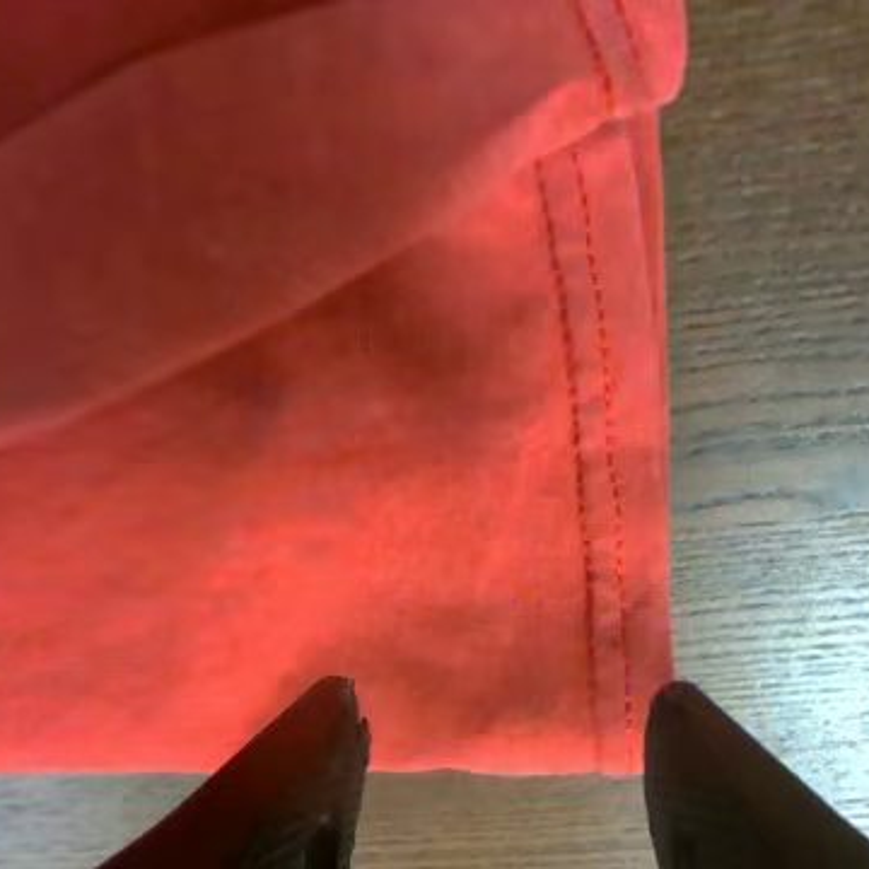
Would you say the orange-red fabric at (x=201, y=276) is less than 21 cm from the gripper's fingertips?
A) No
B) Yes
B
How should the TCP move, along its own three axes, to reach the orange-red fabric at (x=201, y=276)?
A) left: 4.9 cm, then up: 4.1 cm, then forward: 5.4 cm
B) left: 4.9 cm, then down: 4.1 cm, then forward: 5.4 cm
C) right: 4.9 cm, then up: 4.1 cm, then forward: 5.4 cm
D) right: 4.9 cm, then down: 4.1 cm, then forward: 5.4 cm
A
